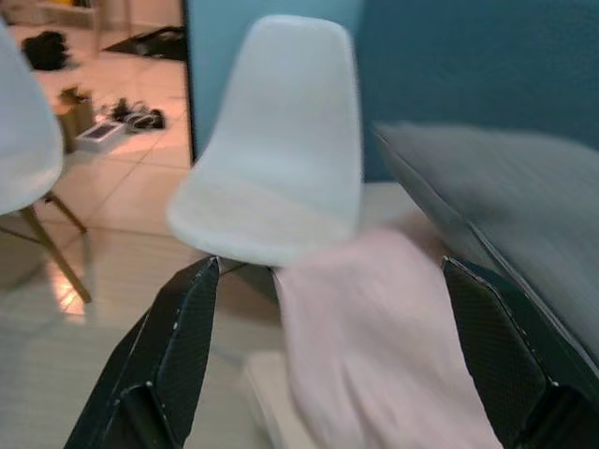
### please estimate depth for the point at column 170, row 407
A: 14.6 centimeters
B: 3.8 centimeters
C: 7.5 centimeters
C: 7.5 centimeters

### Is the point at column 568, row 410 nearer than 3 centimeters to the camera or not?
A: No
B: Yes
A: No

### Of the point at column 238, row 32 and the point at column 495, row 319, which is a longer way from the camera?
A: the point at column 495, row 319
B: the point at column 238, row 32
B: the point at column 238, row 32

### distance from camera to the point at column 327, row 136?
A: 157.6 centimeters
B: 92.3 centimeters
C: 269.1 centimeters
B: 92.3 centimeters

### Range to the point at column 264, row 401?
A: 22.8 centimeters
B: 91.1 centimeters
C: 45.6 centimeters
C: 45.6 centimeters

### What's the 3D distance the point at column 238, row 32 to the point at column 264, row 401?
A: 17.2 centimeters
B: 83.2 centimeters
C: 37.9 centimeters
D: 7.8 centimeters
B: 83.2 centimeters

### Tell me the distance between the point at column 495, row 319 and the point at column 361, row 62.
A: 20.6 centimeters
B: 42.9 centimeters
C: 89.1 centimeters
C: 89.1 centimeters

